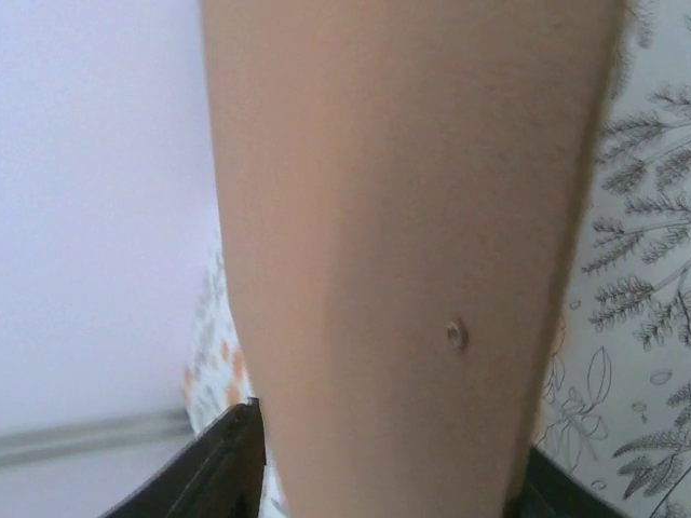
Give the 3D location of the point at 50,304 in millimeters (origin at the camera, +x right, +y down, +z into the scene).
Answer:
(-306, 47, 485)

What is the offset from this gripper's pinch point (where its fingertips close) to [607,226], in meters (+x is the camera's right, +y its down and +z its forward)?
(0.093, -0.046, 0.073)

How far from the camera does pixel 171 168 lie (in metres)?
0.475

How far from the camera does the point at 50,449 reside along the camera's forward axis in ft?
1.773

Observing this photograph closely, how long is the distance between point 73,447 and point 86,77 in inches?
16.63

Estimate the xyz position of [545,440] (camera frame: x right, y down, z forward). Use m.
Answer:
(0.080, 0.073, 0.186)

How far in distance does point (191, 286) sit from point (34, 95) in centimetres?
25.0

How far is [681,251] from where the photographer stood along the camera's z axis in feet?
0.488

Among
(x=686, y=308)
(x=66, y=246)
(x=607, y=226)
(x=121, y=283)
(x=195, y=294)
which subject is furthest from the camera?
(x=195, y=294)

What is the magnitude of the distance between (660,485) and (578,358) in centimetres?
4.7

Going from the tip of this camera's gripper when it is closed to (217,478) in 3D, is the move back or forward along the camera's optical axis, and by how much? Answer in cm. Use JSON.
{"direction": "back", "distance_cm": 2.8}

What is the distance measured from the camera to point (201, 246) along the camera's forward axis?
535 millimetres

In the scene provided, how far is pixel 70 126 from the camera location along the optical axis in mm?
413

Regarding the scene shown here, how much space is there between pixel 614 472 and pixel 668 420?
0.028m

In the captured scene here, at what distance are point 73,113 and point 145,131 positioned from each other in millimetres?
60

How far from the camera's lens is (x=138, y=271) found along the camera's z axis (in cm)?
51.4

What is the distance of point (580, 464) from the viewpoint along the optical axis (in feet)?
0.570

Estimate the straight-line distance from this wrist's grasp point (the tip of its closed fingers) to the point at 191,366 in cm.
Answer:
53.9

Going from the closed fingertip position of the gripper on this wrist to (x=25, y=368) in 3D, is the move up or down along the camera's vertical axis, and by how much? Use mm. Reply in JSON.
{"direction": "down", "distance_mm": 85}

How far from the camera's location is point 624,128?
16.5cm

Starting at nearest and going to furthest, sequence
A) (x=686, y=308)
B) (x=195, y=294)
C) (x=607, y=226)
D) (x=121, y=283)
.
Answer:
(x=686, y=308), (x=607, y=226), (x=121, y=283), (x=195, y=294)

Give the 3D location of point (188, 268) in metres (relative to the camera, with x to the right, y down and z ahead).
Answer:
(-0.181, 0.010, 0.541)

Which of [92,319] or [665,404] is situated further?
[92,319]

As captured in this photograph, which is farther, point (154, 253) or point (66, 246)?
point (154, 253)

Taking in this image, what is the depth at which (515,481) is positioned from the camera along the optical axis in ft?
0.200

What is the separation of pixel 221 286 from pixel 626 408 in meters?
0.411
